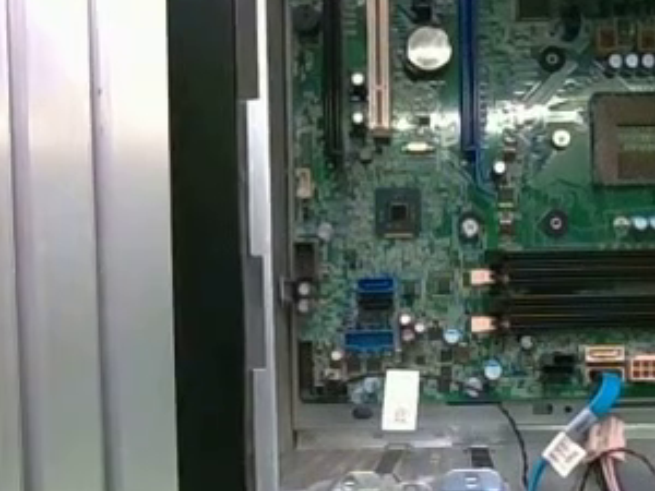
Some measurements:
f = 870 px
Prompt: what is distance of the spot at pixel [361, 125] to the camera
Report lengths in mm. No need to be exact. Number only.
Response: 400

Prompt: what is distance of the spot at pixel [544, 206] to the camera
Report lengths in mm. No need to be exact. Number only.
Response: 388

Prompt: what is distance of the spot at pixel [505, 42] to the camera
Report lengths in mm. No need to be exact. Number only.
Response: 399

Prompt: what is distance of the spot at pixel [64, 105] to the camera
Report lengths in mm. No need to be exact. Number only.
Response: 446

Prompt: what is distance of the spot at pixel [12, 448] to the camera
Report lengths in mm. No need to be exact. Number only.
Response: 432

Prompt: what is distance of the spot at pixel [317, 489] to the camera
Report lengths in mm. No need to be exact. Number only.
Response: 263

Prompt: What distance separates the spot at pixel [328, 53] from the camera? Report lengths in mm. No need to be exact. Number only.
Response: 406

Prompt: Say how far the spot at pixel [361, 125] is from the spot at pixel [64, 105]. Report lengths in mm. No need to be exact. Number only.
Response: 149

